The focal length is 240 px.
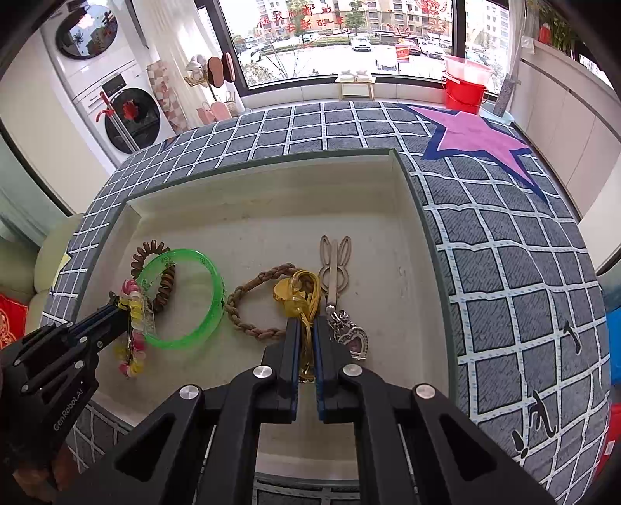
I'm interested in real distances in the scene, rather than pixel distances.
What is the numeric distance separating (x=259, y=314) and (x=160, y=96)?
1.920 m

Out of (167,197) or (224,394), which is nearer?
(224,394)

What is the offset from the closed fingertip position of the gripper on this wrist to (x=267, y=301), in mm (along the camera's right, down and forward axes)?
(-24, -14, 21)

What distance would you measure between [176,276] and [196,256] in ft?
0.122

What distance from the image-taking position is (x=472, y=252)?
0.142 meters

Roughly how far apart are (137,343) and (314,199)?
16.9cm

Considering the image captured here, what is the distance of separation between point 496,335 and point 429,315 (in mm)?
56

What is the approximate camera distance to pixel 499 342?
108 mm

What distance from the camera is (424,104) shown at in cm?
135.2

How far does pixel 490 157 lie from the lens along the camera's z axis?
19.1 cm

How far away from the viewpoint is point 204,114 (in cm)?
138.1

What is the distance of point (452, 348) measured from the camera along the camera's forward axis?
0.296 feet

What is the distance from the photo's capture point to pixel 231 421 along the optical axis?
0.051m

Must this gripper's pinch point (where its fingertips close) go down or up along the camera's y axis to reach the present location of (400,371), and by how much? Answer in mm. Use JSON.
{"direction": "down", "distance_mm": 23}

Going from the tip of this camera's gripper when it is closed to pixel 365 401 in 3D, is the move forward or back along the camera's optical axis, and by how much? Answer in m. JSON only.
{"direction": "back", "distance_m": 0.069}

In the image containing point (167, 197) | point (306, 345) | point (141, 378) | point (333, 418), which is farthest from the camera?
point (167, 197)

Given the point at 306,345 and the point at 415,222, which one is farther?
the point at 415,222

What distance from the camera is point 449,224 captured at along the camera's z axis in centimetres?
15.7

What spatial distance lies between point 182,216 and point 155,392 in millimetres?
163

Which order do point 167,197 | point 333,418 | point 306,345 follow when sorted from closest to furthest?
point 333,418, point 306,345, point 167,197

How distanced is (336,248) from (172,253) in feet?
0.397

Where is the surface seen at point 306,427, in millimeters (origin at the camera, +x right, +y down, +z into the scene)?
(2, 89, 109)

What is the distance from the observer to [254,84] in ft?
5.032

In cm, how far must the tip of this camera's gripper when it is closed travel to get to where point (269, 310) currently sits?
3.0

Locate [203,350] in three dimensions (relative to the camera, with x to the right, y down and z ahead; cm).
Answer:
(-6.6, 5.6, 14.1)

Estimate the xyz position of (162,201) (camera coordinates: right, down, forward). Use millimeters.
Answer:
(-149, -68, 213)
